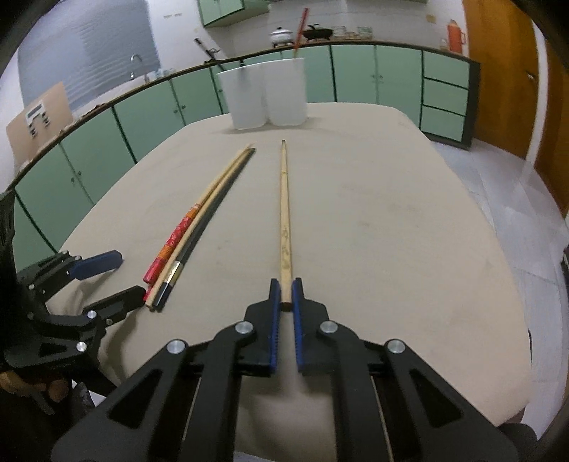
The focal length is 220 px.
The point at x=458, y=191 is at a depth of 17.5 cm.
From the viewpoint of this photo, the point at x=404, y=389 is 4.6 cm away.
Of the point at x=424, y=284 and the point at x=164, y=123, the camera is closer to the point at x=424, y=284.
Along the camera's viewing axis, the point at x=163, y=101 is 120.6 cm out.
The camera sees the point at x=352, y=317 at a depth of 11.4 cm.
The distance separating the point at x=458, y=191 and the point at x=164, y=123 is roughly 174.0 cm.
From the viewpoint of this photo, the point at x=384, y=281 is 12.6 cm away.
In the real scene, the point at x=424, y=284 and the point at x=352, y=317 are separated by 5.4 cm, point to point.
